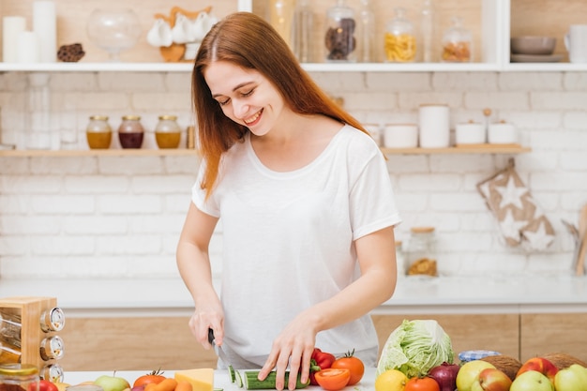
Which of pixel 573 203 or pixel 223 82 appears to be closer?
pixel 223 82

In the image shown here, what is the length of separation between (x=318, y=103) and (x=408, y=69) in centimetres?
144

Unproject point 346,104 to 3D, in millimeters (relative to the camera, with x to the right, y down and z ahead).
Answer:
(244, -419, 3889)

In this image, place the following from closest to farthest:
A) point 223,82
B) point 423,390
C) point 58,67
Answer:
point 423,390, point 223,82, point 58,67

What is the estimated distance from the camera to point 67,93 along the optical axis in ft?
12.7

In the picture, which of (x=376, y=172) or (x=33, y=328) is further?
(x=376, y=172)

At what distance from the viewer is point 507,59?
11.7 feet

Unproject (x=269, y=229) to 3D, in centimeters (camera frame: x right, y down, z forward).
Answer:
(-6, 9, 215)

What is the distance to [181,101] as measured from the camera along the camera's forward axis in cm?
388

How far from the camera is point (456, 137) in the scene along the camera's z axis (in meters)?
3.82

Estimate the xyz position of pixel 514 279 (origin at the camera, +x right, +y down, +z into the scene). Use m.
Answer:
(0.99, 0.38, 3.79)

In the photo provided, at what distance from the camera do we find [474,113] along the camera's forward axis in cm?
389

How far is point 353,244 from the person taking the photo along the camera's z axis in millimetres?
2166

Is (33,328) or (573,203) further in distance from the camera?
(573,203)

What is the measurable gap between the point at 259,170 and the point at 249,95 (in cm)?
26

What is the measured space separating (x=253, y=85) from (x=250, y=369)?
685 millimetres

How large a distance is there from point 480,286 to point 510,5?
4.33 feet

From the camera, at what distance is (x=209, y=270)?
2320 mm

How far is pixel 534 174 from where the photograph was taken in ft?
12.8

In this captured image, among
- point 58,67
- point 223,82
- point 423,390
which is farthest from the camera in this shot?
point 58,67

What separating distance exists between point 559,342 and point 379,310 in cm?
73

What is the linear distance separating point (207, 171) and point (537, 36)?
7.24 feet

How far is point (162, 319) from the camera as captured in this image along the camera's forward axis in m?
3.31
